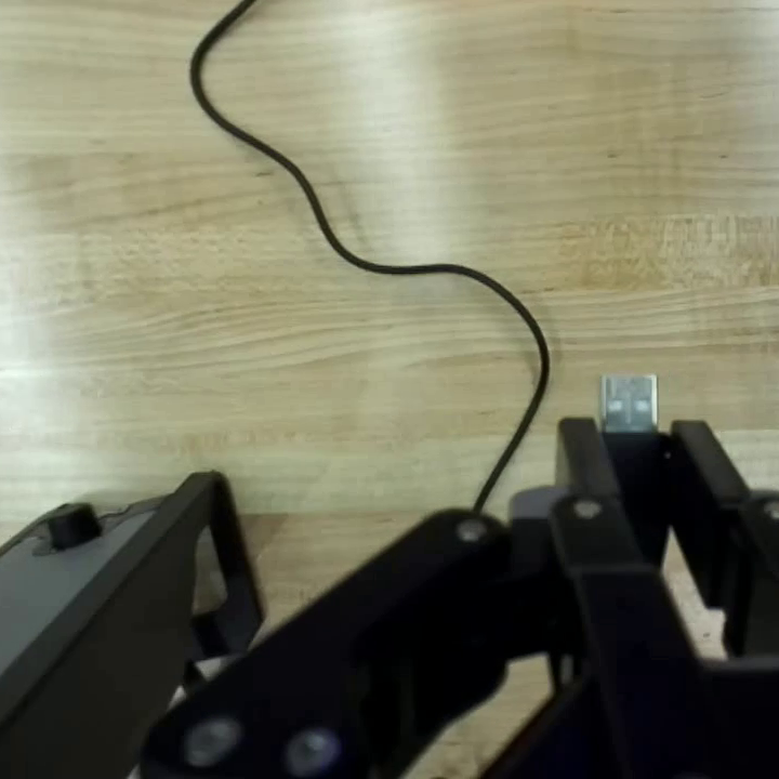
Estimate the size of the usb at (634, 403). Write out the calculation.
True size ≈ 1.2 cm
Edge pixels: (599, 403), (657, 403)
Size in pixels = 657 − 599 = 58 px
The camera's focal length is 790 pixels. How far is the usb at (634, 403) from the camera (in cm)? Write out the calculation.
Depth = focal length × true size ÷ size in pixels = 790 × 1.2 ÷ 58 = 16.3 cm
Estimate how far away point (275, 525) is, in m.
0.297
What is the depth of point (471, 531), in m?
0.117
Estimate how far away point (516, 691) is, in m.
0.301
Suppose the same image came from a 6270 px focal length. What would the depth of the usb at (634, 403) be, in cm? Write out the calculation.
Depth = focal length × true size ÷ size in pixels = 6270 × 1.2 ÷ 58 = 129.7 cm
